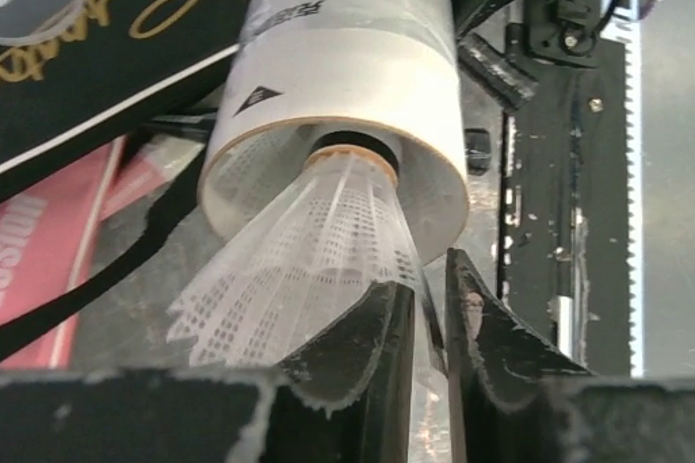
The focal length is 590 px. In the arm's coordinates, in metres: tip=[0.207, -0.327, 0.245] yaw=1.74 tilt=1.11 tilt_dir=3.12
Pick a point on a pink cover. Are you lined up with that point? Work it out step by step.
Pink cover: pixel (6, 263)
Spot straight below the gripper: (421, 262)
Offset right in the image ≈ -0.142 m
Offset up in the image ≈ 0.008 m
Image right, in the arm's axes = (cos(yaw), sin(yaw)) = (cos(1.74), sin(1.74)) = (-0.168, 0.986)
Image up, in the arm's axes = (-sin(yaw), cos(yaw)) = (-0.986, -0.168)
Move = offset right × image right + offset up × image up = -0.142 × (-0.168, 0.986) + 0.008 × (-0.986, -0.168) = (0.016, -0.141) m
Goal = tip + move = (0.207, -0.327) + (0.016, -0.141) = (0.223, -0.468) m
Distance to move = √(0.016² + (-0.141)²) = 0.142 m
Lined up (within 0.02 m)? 0.142 ≥ 0.02, so no
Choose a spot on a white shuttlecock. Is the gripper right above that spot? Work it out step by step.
White shuttlecock: pixel (324, 245)
Spot straight below the gripper: (421, 262)
Offset right in the image ≈ -0.030 m
Offset up in the image ≈ 0.001 m
Image right, in the arm's axes = (cos(yaw), sin(yaw)) = (cos(1.74), sin(1.74)) = (-0.168, 0.986)
Image up, in the arm's axes = (-sin(yaw), cos(yaw)) = (-0.986, -0.168)
Move = offset right × image right + offset up × image up = -0.030 × (-0.168, 0.986) + 0.001 × (-0.986, -0.168) = (0.004, -0.030) m
Goal = tip + move = (0.207, -0.327) + (0.004, -0.030) = (0.211, -0.357) m
Distance to move = √(0.004² + (-0.030)²) = 0.030 m
Lined up (within 0.02 m)? 0.030 ≥ 0.02, so no
